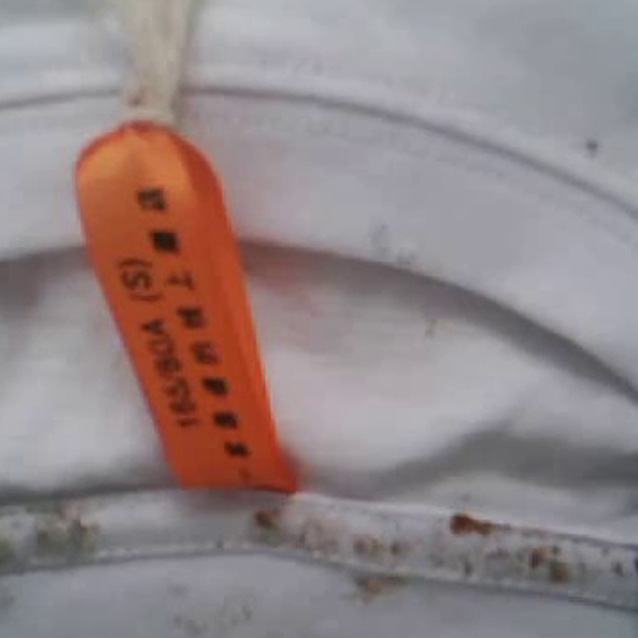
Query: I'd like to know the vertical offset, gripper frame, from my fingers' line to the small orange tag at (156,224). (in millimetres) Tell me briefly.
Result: Estimate: 52 millimeters up.
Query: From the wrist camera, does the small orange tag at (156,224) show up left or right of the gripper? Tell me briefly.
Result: From what I can see, left.
